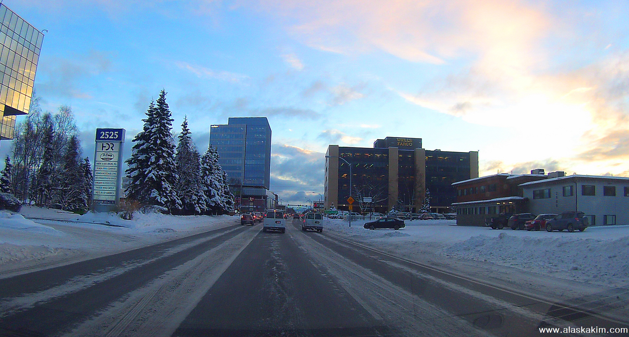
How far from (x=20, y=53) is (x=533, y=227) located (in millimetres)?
61876

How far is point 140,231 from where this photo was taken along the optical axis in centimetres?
2561

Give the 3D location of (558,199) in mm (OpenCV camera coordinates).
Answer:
(27440, 3446, 41531)

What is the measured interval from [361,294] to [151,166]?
3792cm

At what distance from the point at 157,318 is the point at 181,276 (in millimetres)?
3935

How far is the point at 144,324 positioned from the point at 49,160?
176 feet

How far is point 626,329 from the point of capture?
5.60 meters

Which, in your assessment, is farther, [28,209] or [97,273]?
[28,209]

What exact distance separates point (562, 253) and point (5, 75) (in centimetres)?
5798

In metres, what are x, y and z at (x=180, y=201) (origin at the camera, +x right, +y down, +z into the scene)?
(-16.76, 4.10, 46.00)

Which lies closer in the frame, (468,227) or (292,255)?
(292,255)

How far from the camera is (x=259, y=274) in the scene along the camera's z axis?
1014 centimetres

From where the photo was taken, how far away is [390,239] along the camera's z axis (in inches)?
1021

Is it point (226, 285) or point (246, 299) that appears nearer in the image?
point (246, 299)

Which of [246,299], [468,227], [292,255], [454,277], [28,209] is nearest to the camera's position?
[246,299]

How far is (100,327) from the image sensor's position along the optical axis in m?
5.30

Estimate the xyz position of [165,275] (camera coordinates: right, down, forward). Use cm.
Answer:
(-390, 280, 969)

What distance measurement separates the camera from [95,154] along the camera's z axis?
31578 mm

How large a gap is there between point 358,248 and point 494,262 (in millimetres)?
7314

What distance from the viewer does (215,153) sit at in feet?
216

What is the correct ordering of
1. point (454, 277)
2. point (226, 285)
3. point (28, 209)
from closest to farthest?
point (226, 285)
point (454, 277)
point (28, 209)

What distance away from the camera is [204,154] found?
61.9 meters

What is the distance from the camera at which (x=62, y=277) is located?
29.3 ft
